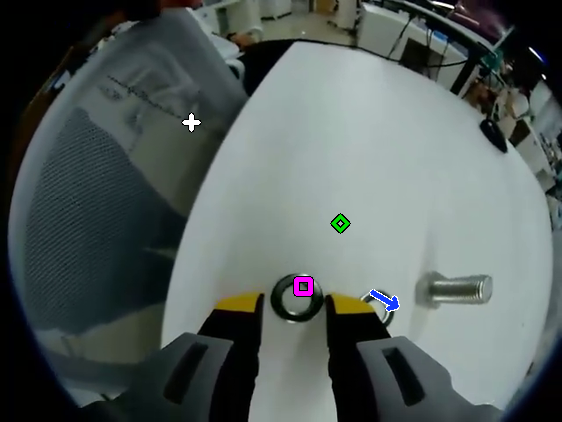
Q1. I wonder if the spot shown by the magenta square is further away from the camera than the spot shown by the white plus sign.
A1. no

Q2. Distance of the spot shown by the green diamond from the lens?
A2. approx. 13.7 centimetres

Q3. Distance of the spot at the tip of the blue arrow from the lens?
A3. approx. 11.4 centimetres

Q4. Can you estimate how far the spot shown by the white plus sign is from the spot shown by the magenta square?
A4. approx. 20.6 centimetres

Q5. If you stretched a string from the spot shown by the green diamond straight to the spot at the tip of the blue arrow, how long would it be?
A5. approx. 8.3 centimetres

